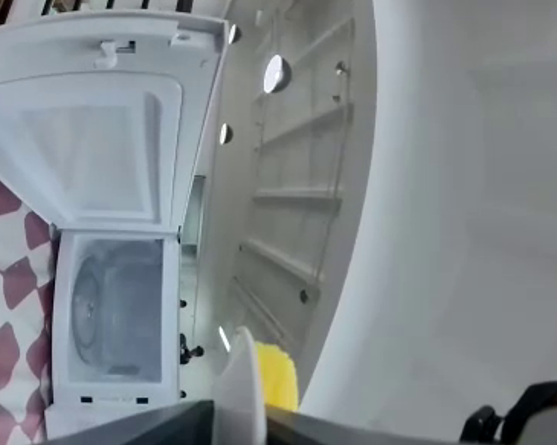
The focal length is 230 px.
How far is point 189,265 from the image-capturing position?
5760mm

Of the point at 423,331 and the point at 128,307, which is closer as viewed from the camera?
the point at 128,307

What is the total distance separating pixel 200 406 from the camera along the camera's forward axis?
7.5 cm

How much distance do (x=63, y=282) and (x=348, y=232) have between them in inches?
62.41

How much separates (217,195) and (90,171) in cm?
547.1

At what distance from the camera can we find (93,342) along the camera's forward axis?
271 mm

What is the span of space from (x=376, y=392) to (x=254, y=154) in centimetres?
522.5

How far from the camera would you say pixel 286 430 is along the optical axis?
0.06m

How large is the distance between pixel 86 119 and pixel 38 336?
0.36 metres

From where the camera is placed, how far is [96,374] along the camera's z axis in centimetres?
24.7

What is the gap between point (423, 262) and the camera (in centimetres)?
199.0

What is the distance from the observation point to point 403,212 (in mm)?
1740

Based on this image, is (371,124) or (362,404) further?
(362,404)

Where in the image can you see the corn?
(281, 383)

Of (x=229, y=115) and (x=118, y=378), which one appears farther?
(x=229, y=115)

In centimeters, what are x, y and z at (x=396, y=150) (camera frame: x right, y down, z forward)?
(80.5, -51.2, 162.2)

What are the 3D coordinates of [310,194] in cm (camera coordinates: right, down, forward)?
(54.4, -48.1, 412.9)

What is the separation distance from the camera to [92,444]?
0.03 m
